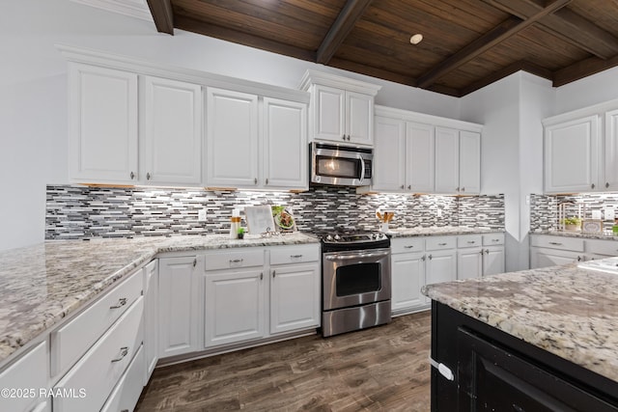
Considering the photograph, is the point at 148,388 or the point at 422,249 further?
the point at 422,249

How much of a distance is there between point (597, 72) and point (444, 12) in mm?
2479

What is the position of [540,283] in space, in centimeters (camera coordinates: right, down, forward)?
(85, 29, 92)

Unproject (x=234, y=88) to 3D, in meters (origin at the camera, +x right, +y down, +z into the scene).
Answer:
(-0.71, -1.12, 2.39)

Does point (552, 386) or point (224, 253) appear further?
point (224, 253)

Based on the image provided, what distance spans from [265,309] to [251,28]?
284cm

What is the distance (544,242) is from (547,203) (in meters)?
0.71

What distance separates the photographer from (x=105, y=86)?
2.01 metres

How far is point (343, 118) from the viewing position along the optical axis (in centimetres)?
276

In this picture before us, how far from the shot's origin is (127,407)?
4.34 feet

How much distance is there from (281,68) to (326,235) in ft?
6.64

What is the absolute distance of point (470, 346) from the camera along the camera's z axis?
75 centimetres

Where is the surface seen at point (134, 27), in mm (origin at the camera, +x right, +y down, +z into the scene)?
(-1679, -1721, 2412)

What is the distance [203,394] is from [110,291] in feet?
3.42

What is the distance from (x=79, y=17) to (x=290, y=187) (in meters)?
2.40

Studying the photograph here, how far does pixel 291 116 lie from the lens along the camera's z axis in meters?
2.61

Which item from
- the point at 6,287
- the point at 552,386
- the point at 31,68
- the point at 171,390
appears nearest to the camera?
the point at 552,386

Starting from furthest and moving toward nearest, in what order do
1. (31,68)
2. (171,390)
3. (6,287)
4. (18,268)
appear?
(31,68) → (171,390) → (18,268) → (6,287)

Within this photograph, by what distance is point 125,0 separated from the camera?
2.31 m

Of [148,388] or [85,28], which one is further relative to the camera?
[85,28]

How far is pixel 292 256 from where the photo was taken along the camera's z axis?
89.1 inches

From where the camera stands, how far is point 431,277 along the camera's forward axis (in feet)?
9.66

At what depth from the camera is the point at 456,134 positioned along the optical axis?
351cm
